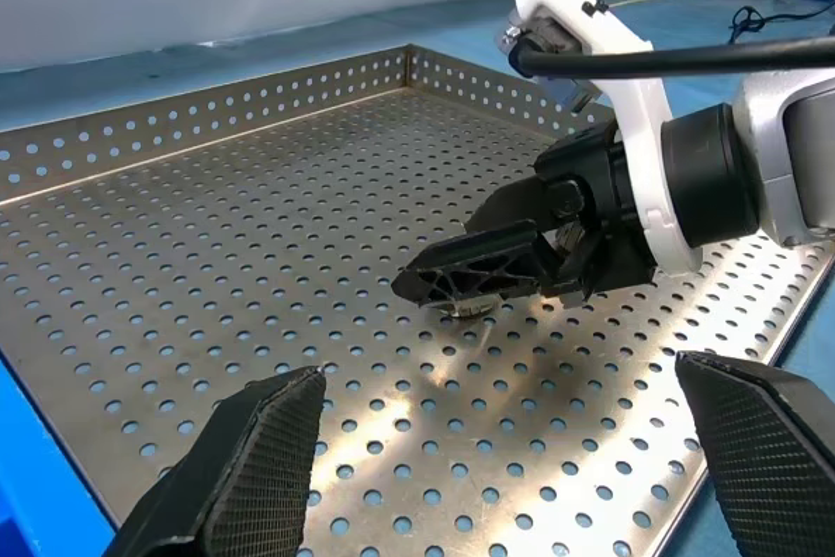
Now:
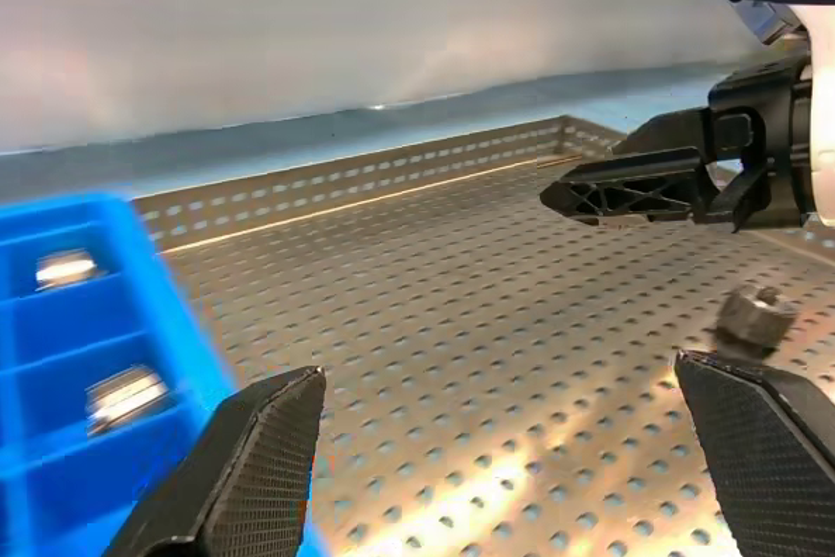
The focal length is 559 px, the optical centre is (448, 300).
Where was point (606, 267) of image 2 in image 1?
[454, 199]
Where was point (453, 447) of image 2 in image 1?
hidden
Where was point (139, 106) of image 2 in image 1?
out of view
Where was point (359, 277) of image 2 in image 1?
[189, 229]
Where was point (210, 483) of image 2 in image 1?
on the gripper
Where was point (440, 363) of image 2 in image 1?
[282, 310]
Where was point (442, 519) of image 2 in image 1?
hidden
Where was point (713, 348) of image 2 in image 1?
hidden
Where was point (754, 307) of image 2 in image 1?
hidden
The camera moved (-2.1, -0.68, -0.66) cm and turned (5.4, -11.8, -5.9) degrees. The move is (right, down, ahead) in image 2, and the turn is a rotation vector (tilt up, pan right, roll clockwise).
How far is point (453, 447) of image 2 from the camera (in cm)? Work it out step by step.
In image 1: hidden, so can't triangulate
Estimated depth: about 23.6 cm
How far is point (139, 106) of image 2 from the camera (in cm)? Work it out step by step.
In image 1: out of view, so can't triangulate
Estimated depth: about 53.5 cm
